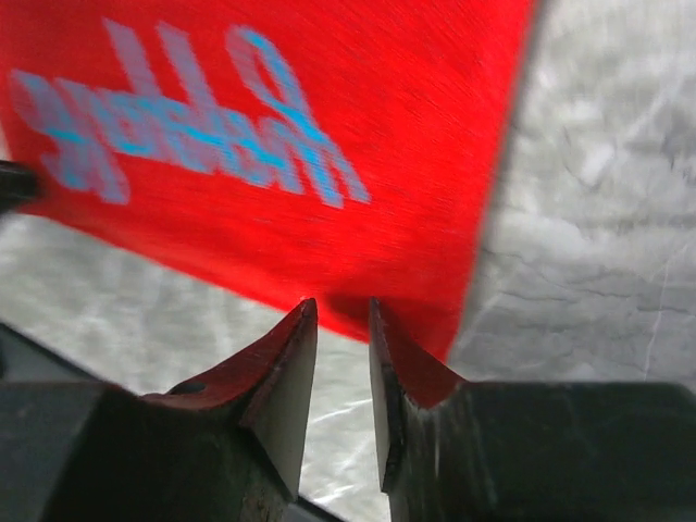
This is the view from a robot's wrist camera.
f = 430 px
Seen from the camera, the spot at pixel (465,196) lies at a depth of 0.129 m.
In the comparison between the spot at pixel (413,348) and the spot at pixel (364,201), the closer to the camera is the spot at pixel (413,348).
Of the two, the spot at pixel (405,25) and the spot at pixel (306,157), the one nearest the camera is the spot at pixel (405,25).
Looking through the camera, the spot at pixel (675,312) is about 0.113 m away.
